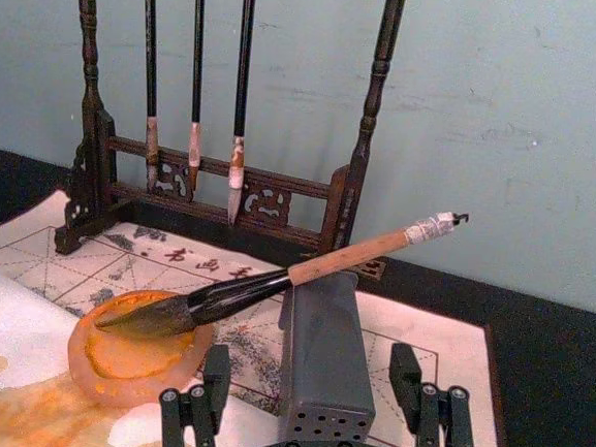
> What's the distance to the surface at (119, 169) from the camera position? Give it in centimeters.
approx. 55.0 centimeters
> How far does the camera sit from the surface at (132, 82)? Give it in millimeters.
approx. 495 millimeters
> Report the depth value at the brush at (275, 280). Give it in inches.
approx. 10.7 inches
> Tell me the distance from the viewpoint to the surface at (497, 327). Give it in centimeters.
approx. 37.3 centimeters
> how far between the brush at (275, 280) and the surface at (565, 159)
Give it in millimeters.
approx. 301 millimeters
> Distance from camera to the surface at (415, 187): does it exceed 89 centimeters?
no
